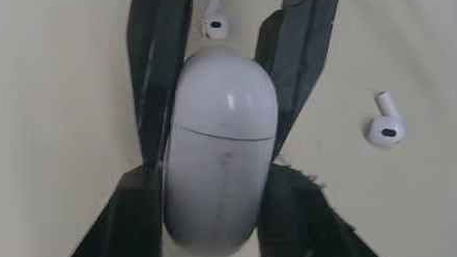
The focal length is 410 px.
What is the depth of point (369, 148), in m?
0.212
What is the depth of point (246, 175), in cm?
7.8
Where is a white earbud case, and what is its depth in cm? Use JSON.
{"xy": [221, 156], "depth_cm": 7.6}
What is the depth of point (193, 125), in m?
0.078
